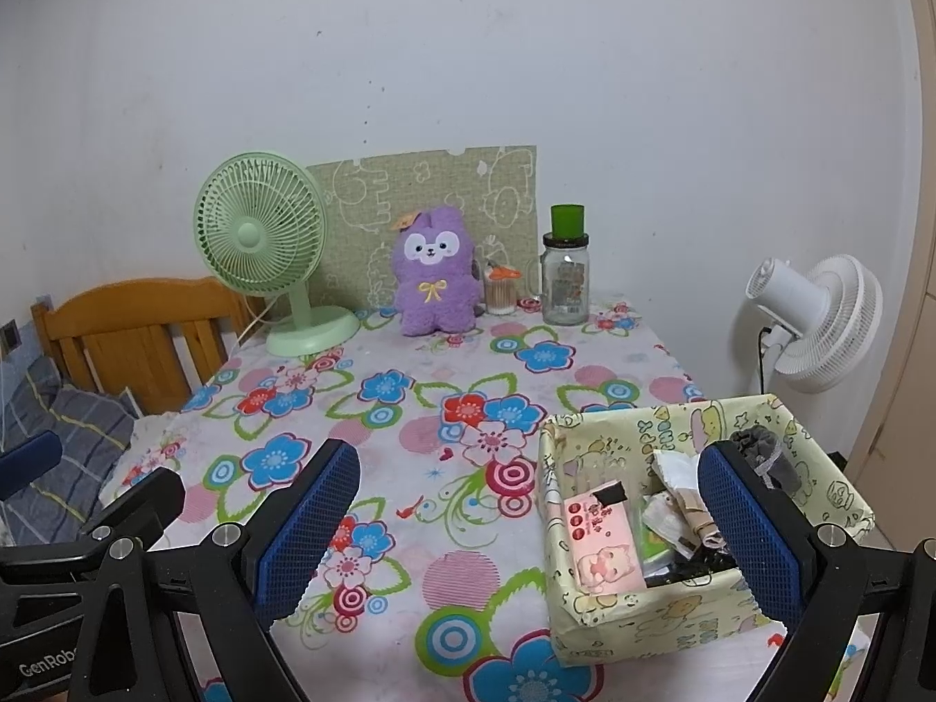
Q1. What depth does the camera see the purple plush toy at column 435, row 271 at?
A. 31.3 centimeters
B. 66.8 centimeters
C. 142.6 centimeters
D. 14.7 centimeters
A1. B

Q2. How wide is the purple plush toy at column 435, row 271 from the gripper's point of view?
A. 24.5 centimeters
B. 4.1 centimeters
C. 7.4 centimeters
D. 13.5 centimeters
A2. D

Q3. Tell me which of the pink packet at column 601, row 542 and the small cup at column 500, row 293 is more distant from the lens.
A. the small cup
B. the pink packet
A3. A

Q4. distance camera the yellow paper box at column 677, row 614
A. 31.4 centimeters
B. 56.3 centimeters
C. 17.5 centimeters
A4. C

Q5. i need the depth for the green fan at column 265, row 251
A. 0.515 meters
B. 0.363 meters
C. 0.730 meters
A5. A

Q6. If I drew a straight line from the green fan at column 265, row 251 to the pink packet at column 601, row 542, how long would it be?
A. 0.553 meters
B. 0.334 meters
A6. A

